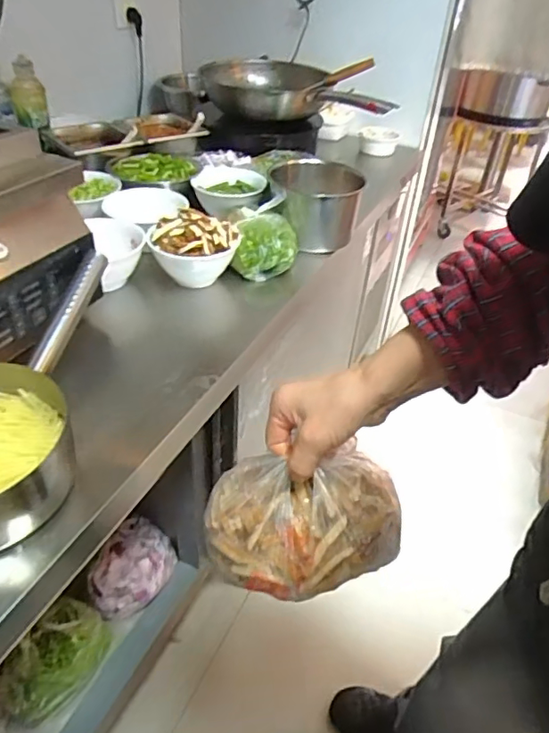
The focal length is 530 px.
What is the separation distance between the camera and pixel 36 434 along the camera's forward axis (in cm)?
53.5

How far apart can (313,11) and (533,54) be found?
572 millimetres

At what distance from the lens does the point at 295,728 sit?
107.5 cm

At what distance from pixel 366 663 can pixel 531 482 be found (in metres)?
0.77

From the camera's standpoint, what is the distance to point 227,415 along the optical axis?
853mm

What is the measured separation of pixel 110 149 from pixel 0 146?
0.50 meters

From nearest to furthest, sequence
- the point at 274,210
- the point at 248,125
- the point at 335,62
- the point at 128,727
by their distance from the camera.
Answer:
the point at 274,210
the point at 128,727
the point at 248,125
the point at 335,62

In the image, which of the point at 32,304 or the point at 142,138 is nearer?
the point at 32,304

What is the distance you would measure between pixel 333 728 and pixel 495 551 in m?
0.69

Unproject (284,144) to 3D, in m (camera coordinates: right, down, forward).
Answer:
(0.024, -0.521, 1.250)

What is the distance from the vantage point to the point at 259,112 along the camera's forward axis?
1.20 metres

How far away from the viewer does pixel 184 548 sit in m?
1.10

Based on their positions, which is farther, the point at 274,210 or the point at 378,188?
the point at 378,188

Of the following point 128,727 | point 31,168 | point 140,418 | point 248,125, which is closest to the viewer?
point 31,168

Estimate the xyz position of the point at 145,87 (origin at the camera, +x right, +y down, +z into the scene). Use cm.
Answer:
(-37.4, -80.8, 154.8)

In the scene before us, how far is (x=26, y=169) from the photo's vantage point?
608 mm

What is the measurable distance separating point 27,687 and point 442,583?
3.364ft

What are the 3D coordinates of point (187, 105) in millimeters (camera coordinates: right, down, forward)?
(-250, -750, 1535)

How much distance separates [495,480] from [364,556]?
132.6 centimetres

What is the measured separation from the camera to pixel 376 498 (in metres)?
0.46

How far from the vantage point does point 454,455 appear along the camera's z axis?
1.62m

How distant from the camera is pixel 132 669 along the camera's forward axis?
0.99m
